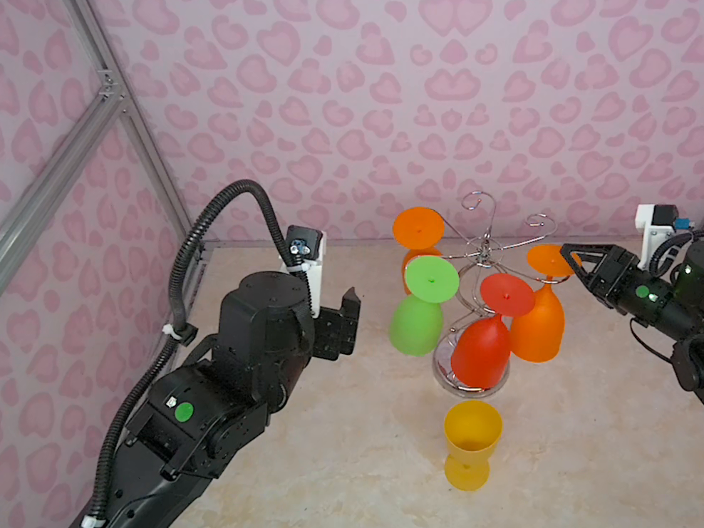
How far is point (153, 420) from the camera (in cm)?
42.2
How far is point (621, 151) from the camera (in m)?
1.089
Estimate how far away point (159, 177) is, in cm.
109.0
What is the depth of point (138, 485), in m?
0.403
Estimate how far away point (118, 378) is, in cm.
98.6
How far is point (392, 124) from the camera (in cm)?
103.4
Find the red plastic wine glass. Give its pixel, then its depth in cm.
(482, 347), 76.5 cm
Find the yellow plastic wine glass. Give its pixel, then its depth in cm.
(474, 427), 82.0 cm
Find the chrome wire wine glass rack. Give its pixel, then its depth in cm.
(484, 259), 77.4 cm
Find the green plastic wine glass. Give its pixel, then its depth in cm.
(415, 321), 79.4 cm
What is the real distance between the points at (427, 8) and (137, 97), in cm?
54.9
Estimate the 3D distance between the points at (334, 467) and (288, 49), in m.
0.723
